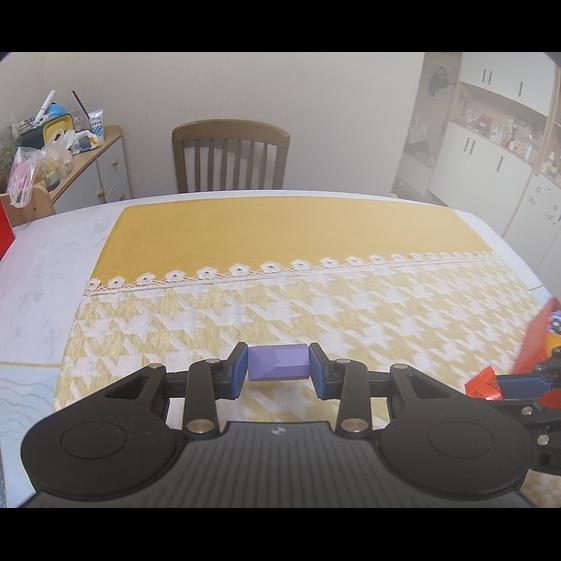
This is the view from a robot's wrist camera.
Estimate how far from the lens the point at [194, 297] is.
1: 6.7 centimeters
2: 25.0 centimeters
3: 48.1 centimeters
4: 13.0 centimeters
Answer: 2
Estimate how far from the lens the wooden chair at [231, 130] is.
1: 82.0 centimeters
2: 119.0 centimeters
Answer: 1
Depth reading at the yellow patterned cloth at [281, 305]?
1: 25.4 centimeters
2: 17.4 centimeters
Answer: 1
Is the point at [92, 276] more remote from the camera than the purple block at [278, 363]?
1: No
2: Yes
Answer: 2
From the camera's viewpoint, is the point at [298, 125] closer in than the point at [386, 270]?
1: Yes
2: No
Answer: 2
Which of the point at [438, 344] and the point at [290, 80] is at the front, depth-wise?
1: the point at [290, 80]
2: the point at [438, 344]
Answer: 2
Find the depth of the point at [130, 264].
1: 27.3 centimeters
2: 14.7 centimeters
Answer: 1
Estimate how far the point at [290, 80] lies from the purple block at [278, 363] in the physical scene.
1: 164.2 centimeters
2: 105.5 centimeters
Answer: 2
